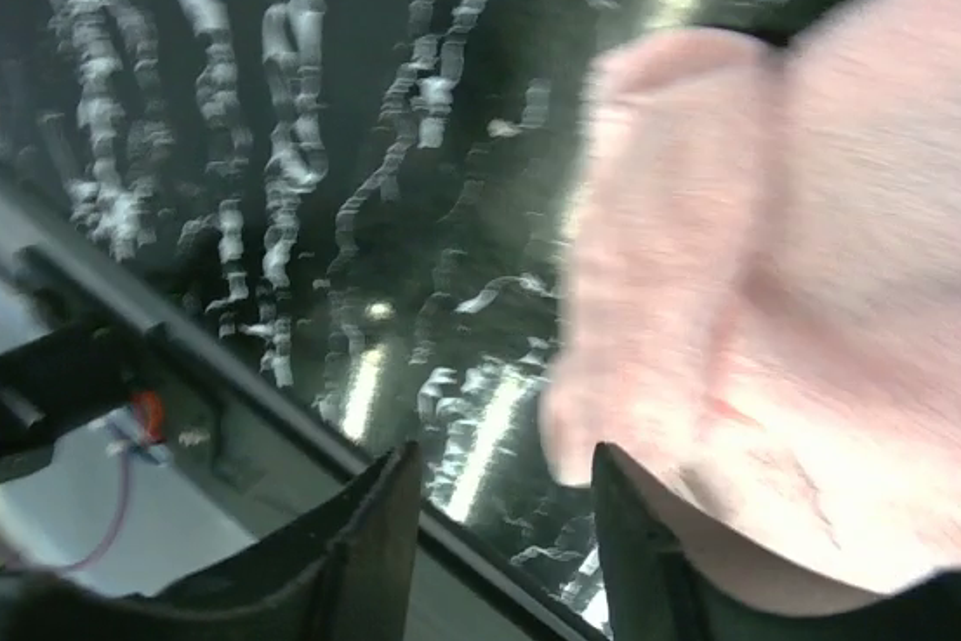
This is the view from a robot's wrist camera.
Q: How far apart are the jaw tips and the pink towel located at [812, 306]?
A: The distance from the fingertips to the pink towel located at [812, 306] is 0.120 meters.
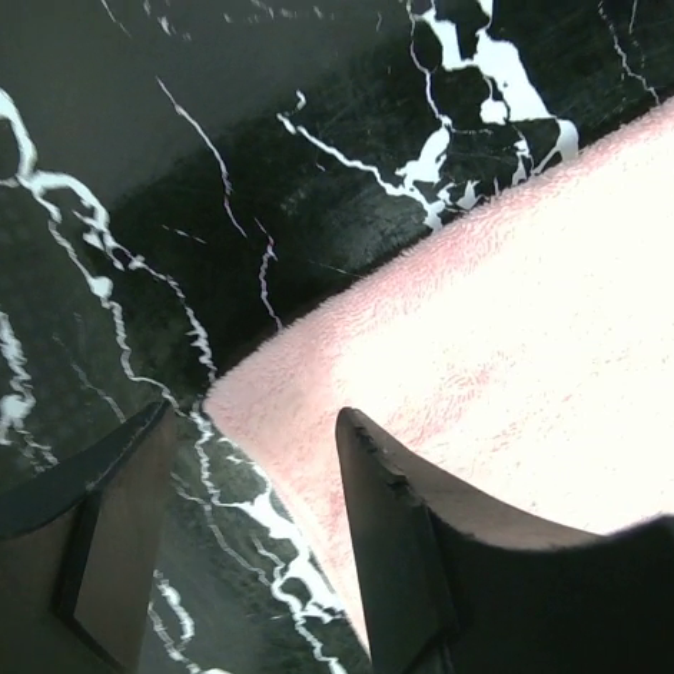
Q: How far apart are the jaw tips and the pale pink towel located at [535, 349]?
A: The distance from the fingertips to the pale pink towel located at [535, 349] is 0.093 meters.
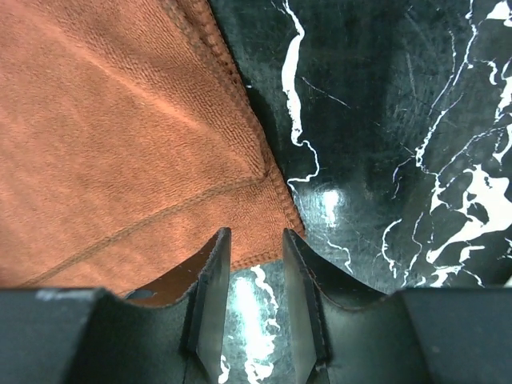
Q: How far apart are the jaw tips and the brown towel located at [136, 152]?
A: The distance from the fingertips to the brown towel located at [136, 152] is 0.078 meters.
